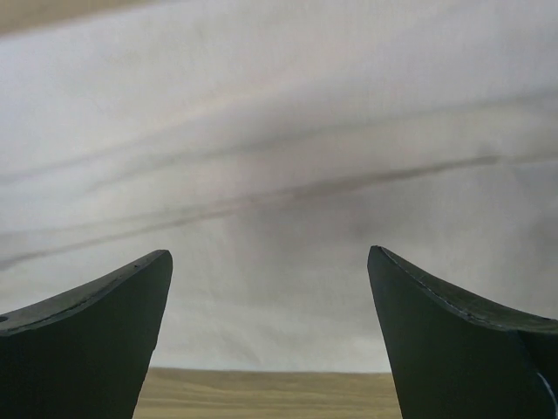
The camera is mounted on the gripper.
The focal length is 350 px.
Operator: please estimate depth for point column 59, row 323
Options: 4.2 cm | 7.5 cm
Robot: 7.5 cm
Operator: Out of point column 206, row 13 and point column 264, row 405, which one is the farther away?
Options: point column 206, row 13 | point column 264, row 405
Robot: point column 264, row 405
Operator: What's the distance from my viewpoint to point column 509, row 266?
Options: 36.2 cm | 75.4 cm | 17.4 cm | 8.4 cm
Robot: 17.4 cm
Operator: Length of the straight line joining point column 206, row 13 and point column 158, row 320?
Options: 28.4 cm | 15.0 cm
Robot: 15.0 cm
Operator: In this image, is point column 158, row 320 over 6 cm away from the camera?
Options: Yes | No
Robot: Yes
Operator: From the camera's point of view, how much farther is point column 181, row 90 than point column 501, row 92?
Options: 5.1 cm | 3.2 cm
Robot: 3.2 cm
